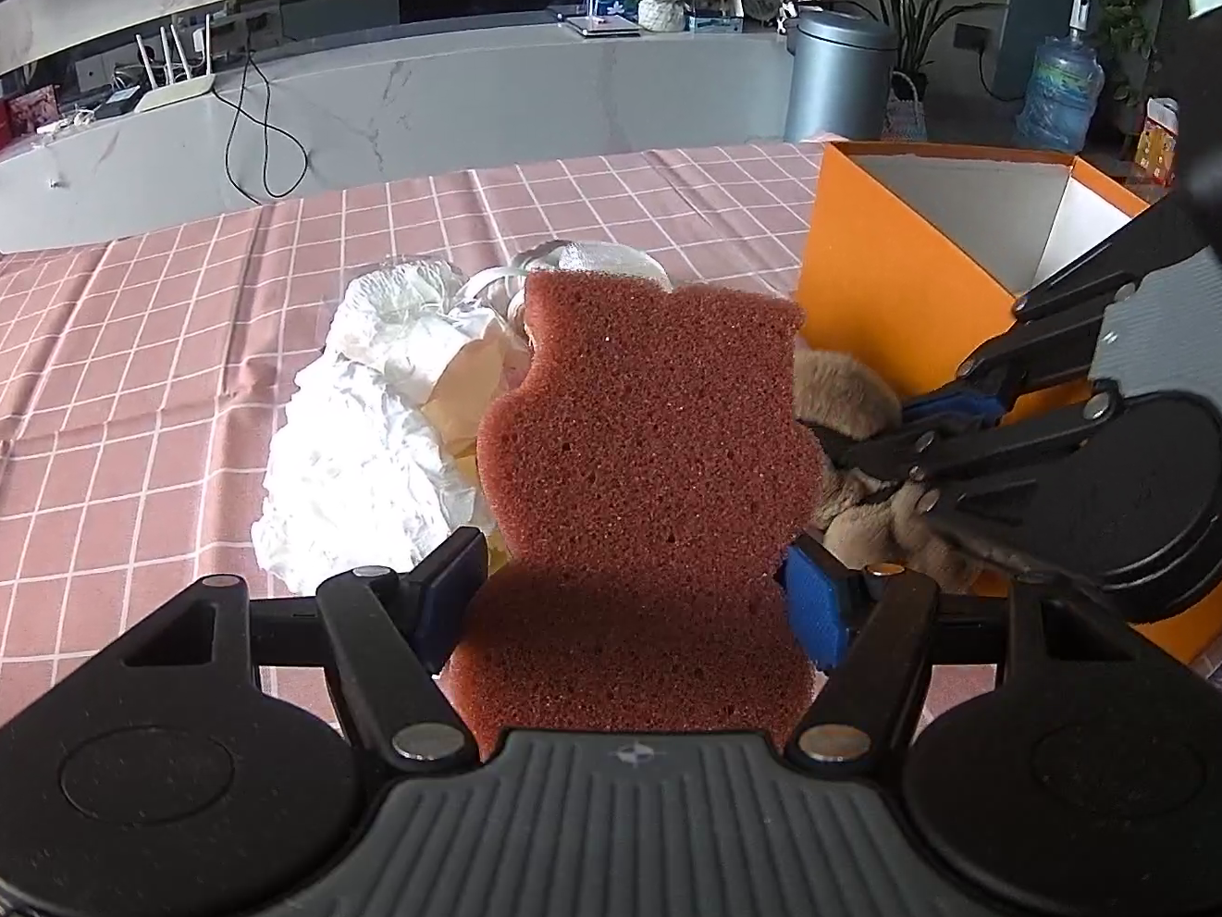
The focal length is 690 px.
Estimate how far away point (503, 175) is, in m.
0.58
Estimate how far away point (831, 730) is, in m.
0.06
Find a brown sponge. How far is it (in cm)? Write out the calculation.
Location: (648, 470)
Endpoints: (493, 509), (807, 521)
Size in the image = √((807 − 493)² + (521 − 509)²) = 314 px
Physical size ≈ 6.3 cm
Depth = focal length × physical size / size in the image = 690 × 6.3 / 314 = 13.8 cm
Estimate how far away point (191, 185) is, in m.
1.33
